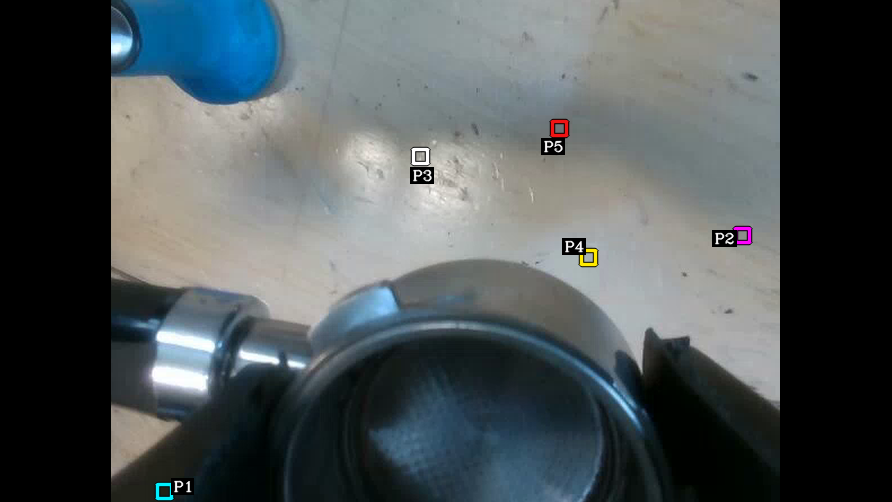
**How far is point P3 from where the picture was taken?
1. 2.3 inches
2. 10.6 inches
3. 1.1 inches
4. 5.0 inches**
2

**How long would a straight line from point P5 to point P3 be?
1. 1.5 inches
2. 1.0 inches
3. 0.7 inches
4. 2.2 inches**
4

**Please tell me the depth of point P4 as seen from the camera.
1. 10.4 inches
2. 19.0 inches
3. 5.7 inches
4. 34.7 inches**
1

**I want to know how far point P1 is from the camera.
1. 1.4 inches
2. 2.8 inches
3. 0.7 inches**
2

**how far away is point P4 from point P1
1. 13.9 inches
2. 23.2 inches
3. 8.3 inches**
3

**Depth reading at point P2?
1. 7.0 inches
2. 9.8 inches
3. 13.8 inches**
2

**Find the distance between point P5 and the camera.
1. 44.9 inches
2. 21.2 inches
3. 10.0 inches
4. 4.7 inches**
3

